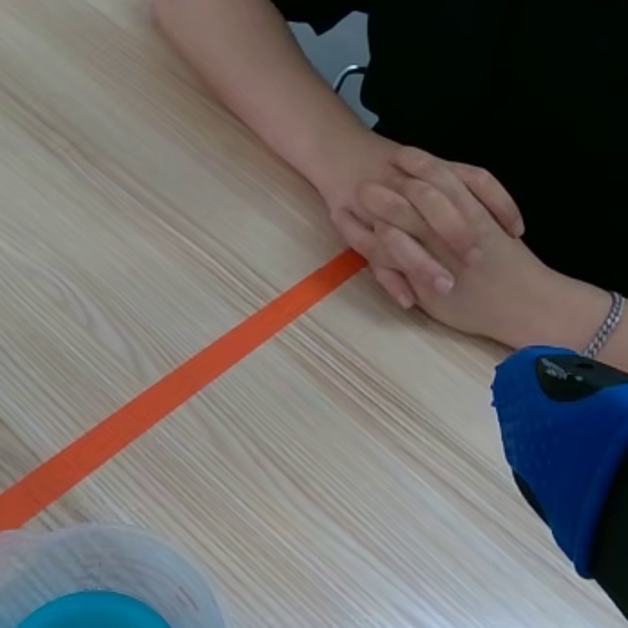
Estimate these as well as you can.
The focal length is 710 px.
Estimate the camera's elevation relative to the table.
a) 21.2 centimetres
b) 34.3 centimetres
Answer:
b
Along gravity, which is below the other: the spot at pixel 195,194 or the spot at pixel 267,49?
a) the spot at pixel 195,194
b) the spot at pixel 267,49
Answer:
a
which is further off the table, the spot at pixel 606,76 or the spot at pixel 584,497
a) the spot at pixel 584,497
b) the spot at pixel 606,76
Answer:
a
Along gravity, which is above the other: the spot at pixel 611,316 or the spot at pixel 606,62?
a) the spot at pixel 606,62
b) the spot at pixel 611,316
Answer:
a
